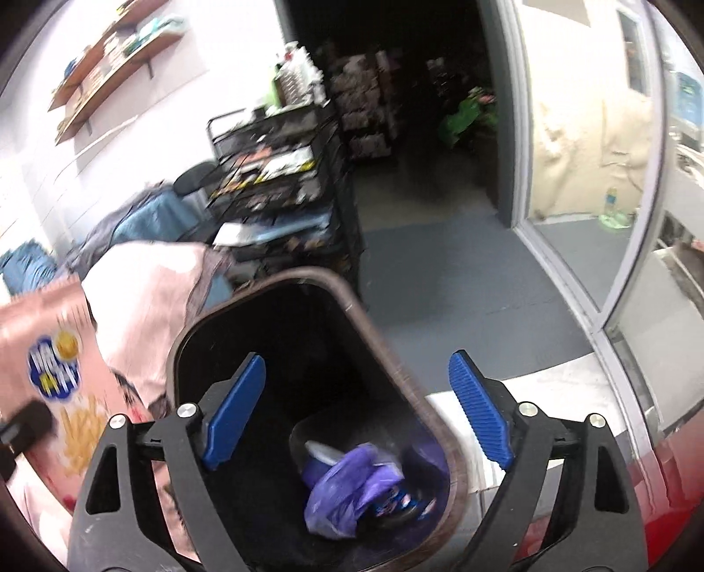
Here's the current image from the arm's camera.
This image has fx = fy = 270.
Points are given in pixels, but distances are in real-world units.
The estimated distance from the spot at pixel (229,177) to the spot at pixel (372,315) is 74.7cm.
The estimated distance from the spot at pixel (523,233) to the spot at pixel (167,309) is 157.5cm.
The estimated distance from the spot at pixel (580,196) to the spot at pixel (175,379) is 189.7cm.
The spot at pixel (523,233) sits 129.0cm from the camera.
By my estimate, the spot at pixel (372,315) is 110.5cm from the camera.
